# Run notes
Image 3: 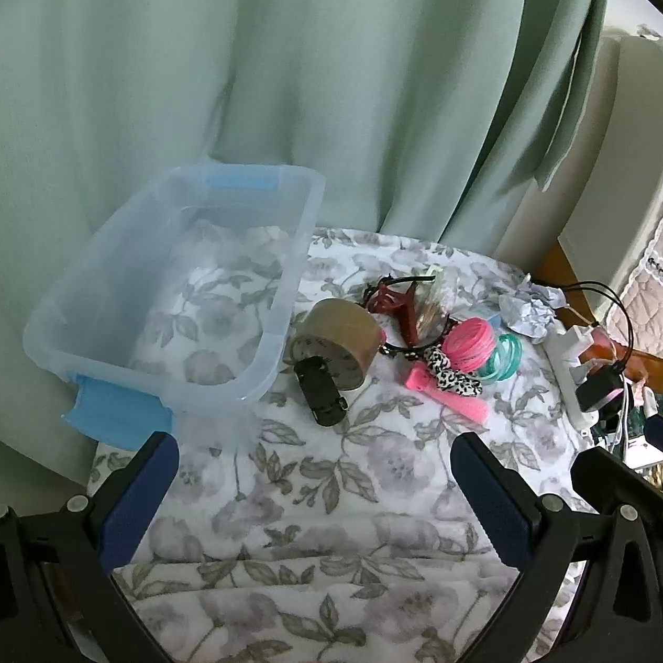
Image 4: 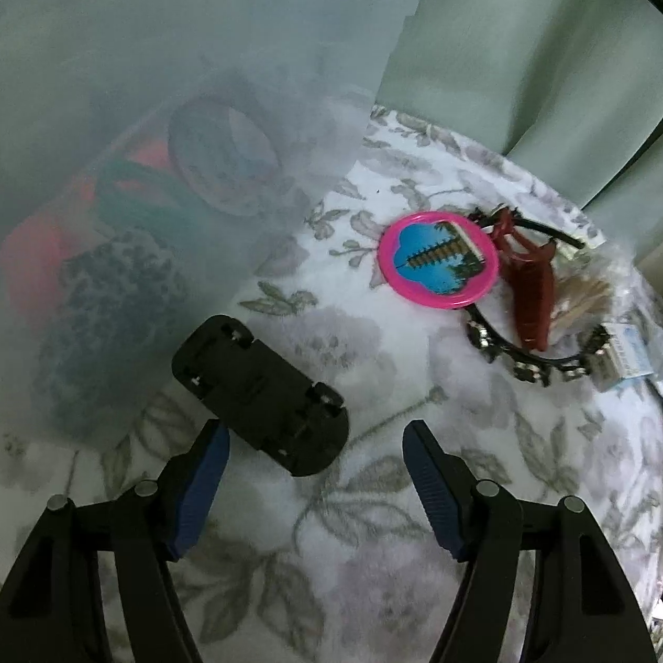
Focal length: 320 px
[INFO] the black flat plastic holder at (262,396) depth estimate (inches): 4.6
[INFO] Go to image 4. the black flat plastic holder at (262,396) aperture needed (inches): 1.3
